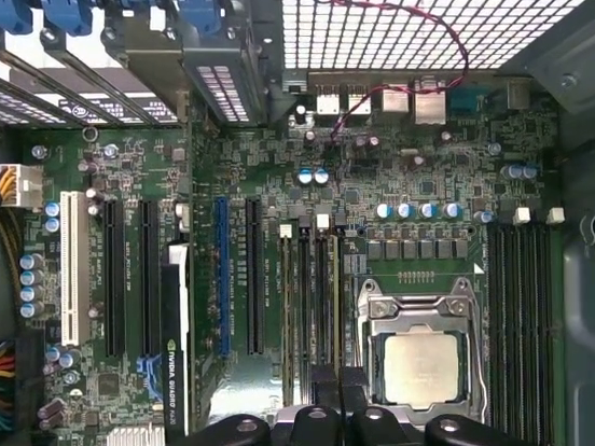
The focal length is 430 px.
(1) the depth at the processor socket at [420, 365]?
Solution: 24.6 centimeters
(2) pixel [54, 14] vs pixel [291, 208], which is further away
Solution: pixel [291, 208]
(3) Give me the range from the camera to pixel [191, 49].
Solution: 14.5 centimeters
